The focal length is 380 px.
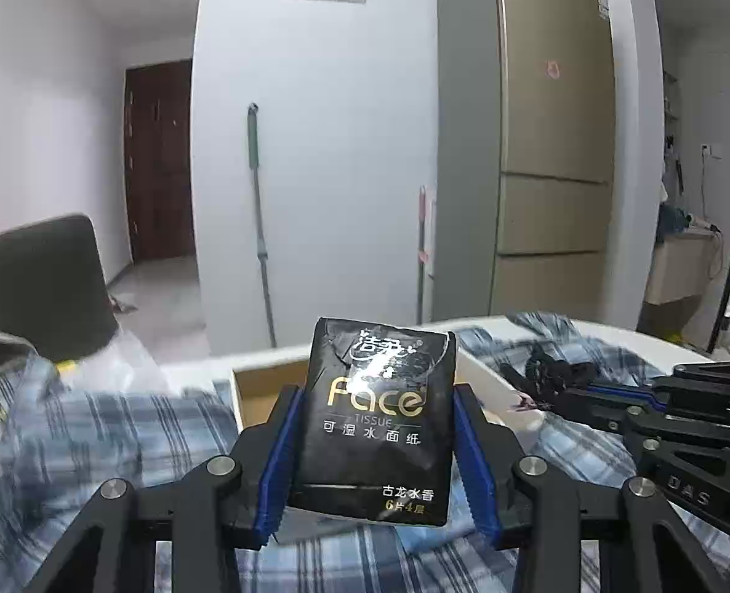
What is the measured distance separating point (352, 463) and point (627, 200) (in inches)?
67.23

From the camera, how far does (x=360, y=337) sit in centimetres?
12.1

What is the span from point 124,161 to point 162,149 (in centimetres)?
46.2

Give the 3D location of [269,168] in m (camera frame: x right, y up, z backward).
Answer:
(-0.349, 0.467, -1.297)

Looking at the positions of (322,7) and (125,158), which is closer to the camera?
(322,7)

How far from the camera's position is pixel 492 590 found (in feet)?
0.57

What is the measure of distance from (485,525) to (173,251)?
13.825 ft

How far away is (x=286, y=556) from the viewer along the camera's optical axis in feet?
0.69

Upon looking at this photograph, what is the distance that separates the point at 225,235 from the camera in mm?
1330

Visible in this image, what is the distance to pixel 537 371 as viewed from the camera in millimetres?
201

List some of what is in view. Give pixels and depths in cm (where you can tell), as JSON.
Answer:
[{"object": "cord", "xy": [553, 370]}, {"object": "blue plaid cloth", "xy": [88, 453], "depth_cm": 22.2}]

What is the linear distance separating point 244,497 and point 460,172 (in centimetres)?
134.6

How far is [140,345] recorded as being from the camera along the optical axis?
411mm

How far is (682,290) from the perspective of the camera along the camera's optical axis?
1585 mm

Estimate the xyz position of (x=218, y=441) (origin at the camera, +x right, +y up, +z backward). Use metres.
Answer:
(-0.131, -0.128, -0.300)

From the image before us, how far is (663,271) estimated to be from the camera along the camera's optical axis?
4.806ft

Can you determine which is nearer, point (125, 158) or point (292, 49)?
point (292, 49)

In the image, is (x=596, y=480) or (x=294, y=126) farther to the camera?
(x=294, y=126)
